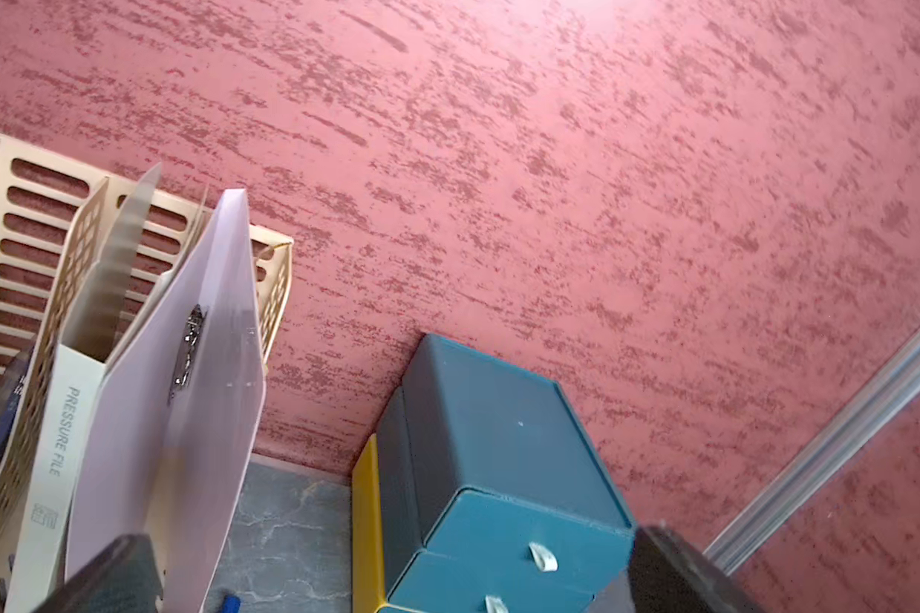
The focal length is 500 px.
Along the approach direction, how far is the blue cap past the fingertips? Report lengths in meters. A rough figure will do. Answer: About 0.21 m, forward only.
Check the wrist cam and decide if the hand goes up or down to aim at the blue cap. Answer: Down in the wrist-cam view.
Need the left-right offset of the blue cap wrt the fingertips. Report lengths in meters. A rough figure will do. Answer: Estimate: 0.14 m left.
